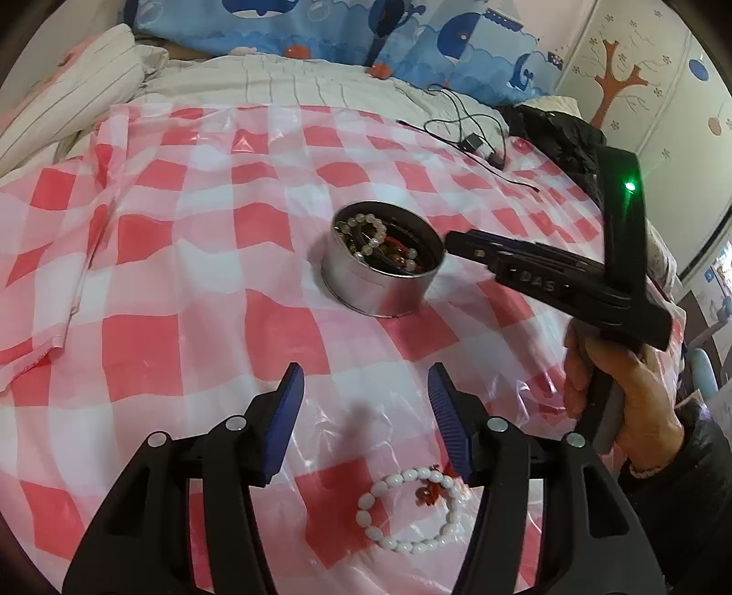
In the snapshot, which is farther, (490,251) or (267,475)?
(490,251)

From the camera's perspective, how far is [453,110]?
669mm

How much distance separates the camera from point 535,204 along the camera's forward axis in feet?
1.396

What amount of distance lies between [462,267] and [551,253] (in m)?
0.101

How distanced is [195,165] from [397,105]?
0.537m

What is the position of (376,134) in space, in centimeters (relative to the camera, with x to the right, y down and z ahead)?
(2.2, -28.4, 43.1)

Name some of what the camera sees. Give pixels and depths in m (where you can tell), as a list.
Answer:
- round metal tin (382, 265): 0.214 m
- white beaded bracelet (412, 511)
- glowing green light (630, 186)

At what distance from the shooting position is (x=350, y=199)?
0.980 feet

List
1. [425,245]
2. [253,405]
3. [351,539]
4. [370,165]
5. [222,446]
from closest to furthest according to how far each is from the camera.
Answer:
1. [222,446]
2. [253,405]
3. [351,539]
4. [425,245]
5. [370,165]

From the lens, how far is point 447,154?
47.4cm

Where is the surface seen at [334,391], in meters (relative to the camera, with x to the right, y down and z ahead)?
(-0.018, 0.056, 0.162)

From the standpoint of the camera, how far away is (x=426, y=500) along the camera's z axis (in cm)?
13.7

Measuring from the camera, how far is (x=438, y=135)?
580mm

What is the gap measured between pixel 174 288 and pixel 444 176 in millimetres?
401

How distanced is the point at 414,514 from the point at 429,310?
16.4cm

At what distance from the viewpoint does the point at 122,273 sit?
5.88 inches

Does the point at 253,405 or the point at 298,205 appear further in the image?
the point at 298,205

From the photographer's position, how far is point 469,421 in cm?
7.9
